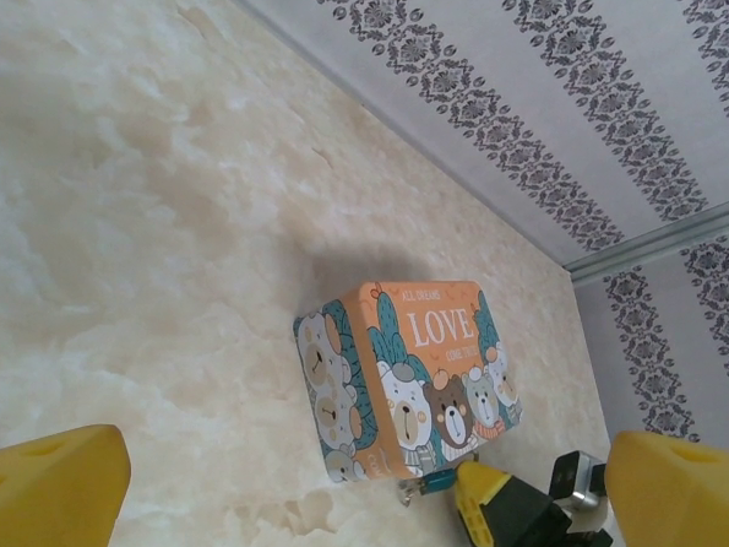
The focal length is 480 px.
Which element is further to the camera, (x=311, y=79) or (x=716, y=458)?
(x=311, y=79)

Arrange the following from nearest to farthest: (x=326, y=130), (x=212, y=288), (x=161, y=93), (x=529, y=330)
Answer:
(x=212, y=288), (x=161, y=93), (x=326, y=130), (x=529, y=330)

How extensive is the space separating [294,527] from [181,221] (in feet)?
0.70

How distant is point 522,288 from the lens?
2.312 feet

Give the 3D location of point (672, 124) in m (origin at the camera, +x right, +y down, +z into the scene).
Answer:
(0.415, -0.201, 0.646)

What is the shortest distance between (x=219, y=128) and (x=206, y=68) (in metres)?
0.06

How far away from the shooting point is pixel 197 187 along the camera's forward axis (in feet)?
1.13

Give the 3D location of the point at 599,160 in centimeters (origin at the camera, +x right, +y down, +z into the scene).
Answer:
(34.5, -16.6, 70.4)

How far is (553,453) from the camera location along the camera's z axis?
1.930 ft

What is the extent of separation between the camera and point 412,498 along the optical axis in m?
0.39

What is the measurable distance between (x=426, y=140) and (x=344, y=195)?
0.792 ft

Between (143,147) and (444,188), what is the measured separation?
404 mm

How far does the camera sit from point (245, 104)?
0.41m

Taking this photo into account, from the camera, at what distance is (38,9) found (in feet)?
1.00

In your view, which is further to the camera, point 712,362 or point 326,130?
point 712,362

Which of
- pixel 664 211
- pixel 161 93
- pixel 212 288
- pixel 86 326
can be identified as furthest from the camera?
pixel 664 211

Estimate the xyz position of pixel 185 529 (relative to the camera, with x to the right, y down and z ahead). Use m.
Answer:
(-0.096, 0.137, 0.255)

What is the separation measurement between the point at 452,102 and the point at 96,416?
531 mm

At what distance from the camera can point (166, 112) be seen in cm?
34.9

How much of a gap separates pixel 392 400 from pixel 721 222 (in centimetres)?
76.6

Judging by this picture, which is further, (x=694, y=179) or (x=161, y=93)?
(x=694, y=179)

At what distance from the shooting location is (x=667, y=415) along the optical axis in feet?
2.48

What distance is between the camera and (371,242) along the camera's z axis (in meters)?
0.47
